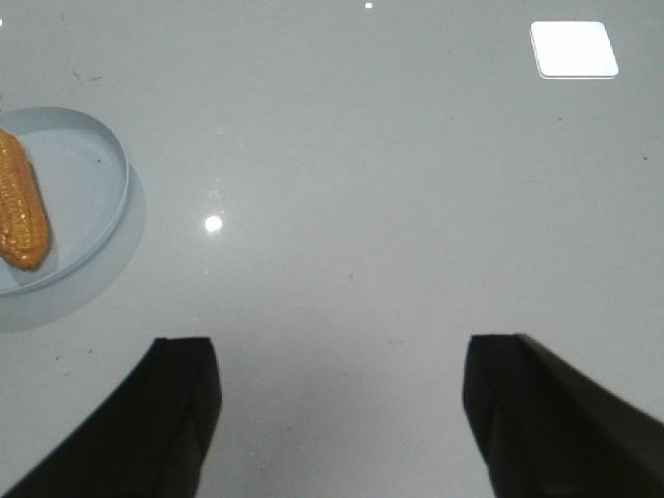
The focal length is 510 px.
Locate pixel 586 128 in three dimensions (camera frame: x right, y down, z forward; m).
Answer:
(0.234, -0.099, 0.468)

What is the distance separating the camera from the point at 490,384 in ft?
0.311

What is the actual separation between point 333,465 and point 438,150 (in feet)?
0.899

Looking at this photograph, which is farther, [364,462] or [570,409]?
[364,462]

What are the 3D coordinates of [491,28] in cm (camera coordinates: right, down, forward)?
(16.9, -21.6, 53.4)

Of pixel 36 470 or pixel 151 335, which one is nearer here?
pixel 36 470

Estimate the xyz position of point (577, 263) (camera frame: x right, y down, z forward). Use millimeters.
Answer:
(195, 20, 403)

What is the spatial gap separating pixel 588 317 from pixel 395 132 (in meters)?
0.222

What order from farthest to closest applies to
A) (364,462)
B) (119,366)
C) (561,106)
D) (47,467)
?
(561,106)
(119,366)
(364,462)
(47,467)

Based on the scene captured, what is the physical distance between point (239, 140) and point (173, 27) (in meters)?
0.173

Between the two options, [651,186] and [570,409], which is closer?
[570,409]

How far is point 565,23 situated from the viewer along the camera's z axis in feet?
1.758

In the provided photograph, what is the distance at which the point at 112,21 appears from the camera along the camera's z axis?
1.799 ft

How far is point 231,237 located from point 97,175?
138 millimetres

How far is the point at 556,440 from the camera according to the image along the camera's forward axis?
81 mm

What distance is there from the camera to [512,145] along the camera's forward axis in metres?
0.459

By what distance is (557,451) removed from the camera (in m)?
0.078

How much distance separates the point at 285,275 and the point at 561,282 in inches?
8.37

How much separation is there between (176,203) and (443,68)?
0.945 feet

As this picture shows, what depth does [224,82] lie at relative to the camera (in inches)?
19.78

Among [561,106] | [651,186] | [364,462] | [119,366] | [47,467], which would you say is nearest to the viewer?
[47,467]

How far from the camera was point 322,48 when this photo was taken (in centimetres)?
52.4

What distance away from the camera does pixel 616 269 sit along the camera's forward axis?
40.0cm
